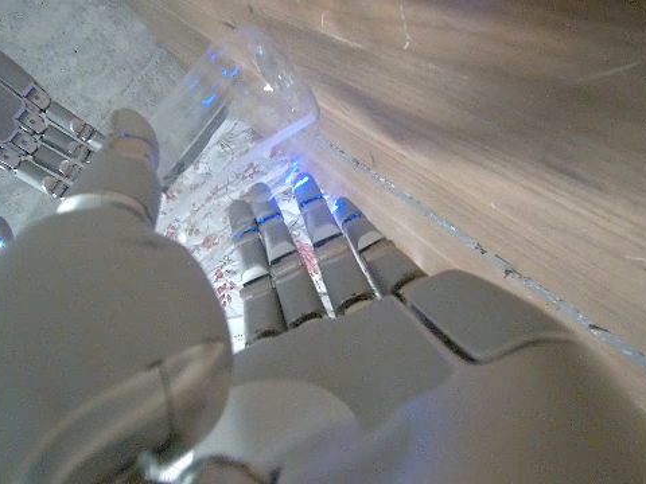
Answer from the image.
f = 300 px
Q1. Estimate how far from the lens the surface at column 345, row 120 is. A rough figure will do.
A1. The depth is 25 cm.

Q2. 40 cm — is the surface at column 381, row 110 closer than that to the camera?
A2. Yep

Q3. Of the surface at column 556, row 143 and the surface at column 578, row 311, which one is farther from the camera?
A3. Looks like the surface at column 578, row 311.

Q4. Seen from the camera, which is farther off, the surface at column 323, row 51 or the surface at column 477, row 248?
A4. I'd go with the surface at column 477, row 248.

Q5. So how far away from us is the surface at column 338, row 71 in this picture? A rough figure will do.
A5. Around 20 cm.

